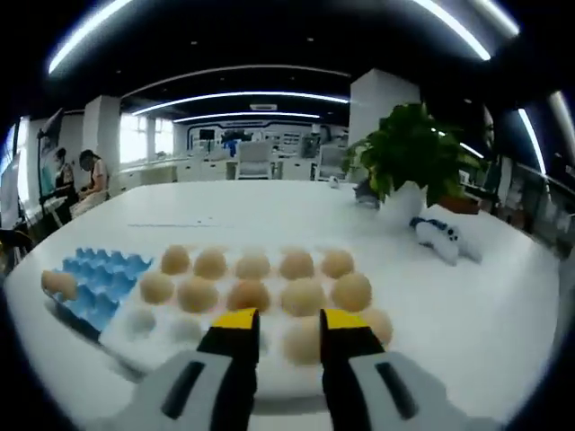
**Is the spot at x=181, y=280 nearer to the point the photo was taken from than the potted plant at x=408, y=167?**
yes

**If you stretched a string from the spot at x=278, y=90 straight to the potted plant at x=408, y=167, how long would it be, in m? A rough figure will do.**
4.80

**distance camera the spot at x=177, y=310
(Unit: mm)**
147

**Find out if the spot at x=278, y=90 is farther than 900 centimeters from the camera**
no

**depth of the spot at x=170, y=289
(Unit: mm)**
160

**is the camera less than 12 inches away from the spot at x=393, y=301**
yes

